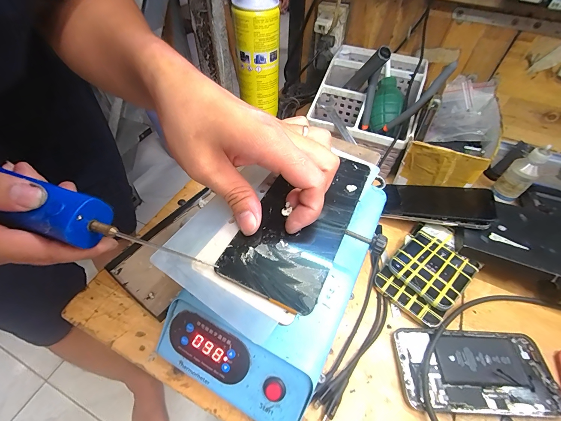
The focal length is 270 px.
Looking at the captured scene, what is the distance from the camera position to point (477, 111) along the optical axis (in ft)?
1.408

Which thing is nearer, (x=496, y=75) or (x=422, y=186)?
(x=422, y=186)

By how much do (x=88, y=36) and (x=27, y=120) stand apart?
0.655 ft

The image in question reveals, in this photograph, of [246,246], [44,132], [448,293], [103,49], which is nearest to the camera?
[246,246]

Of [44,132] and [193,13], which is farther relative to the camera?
[44,132]

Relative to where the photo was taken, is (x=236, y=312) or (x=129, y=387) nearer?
(x=236, y=312)

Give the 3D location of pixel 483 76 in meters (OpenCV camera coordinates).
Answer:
(0.329, -0.217, 0.443)

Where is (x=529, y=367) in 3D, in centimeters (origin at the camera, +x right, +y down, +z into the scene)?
(24.3, 15.3, 26.6)

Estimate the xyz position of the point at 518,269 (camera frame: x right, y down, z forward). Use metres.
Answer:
(0.260, 0.065, 0.298)

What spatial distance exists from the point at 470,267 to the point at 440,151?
0.143 meters

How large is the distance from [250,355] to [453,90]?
19.11 inches

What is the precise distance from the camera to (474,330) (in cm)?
28.8

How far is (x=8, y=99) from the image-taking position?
0.343 m

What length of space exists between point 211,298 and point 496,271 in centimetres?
32.5

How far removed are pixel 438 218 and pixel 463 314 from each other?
0.366ft

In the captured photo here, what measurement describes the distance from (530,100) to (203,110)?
53.5 cm

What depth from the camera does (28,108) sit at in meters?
0.364

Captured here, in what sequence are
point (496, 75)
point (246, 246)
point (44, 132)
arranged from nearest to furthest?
point (246, 246)
point (44, 132)
point (496, 75)

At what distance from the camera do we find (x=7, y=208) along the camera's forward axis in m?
0.175

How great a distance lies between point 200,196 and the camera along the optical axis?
390 millimetres

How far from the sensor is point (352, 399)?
0.834 ft

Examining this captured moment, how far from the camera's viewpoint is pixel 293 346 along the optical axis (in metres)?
0.206

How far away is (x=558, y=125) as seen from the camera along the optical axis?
44.2 centimetres
